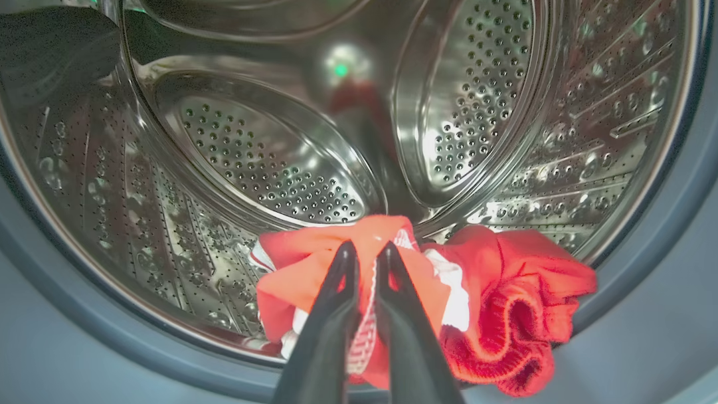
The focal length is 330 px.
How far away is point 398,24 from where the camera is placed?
0.325 m

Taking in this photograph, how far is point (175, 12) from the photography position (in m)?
0.317

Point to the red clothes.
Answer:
(513, 284)

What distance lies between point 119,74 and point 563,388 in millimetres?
422

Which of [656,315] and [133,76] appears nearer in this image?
[656,315]

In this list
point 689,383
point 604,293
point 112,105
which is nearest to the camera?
point 689,383

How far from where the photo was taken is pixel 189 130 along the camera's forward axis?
37.9 centimetres

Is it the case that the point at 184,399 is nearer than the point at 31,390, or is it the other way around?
the point at 31,390

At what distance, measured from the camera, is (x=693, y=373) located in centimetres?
11.3

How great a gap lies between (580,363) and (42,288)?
25.7 cm

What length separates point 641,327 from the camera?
0.455 feet

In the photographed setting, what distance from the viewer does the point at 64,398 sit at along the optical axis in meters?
0.135

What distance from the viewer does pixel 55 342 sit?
141 millimetres

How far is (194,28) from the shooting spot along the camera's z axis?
0.331 meters

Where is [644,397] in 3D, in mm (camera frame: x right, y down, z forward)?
(119, 82, 127)

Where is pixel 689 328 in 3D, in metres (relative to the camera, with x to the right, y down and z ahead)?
(0.131, 0.051, 0.119)

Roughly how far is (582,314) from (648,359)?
0.118 ft

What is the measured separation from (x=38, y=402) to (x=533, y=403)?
0.723 ft
